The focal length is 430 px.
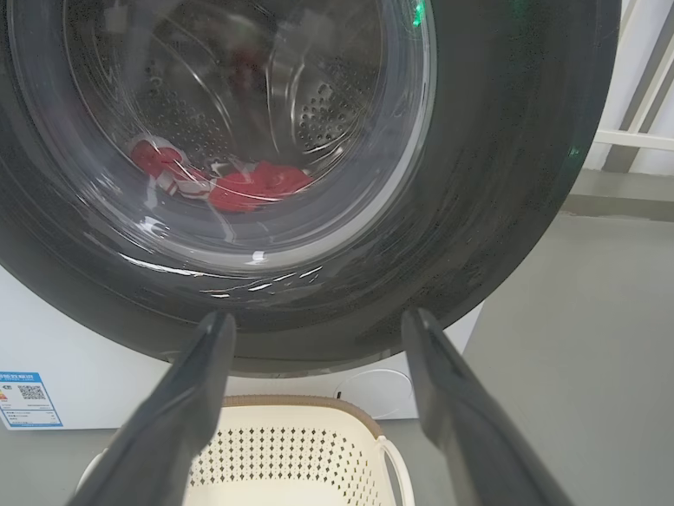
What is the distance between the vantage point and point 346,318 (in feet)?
1.313

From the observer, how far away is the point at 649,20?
3.971 ft

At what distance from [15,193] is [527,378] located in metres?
0.747

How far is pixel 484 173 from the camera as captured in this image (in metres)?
0.337

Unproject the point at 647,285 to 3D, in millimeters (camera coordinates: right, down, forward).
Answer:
(707, 74, 987)

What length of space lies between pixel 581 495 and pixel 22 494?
709 mm

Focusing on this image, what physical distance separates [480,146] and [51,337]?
46.5 centimetres

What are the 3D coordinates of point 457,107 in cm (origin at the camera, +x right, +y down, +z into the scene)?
(9.1, -11.0, 32.5)

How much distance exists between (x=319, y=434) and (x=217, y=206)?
292mm

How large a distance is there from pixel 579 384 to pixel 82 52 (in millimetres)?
825

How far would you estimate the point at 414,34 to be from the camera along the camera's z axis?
1.065 feet

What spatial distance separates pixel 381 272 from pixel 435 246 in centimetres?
5.3

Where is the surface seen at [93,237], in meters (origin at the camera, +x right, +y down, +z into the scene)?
(-0.208, -0.013, 0.351)

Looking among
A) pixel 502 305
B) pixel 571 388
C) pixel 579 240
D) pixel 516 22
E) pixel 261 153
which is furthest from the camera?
pixel 579 240

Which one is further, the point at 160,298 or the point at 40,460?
the point at 40,460

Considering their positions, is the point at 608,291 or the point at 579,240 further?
the point at 579,240

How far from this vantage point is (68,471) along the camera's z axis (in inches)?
20.35

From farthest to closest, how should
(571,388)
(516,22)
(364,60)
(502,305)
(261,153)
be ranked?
(502,305)
(571,388)
(261,153)
(364,60)
(516,22)

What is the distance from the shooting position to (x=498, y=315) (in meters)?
0.851

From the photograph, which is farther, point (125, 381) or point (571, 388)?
point (571, 388)

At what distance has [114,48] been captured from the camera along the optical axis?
352 mm

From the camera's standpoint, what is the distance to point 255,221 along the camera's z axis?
432 mm

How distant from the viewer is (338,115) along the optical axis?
1.297 ft
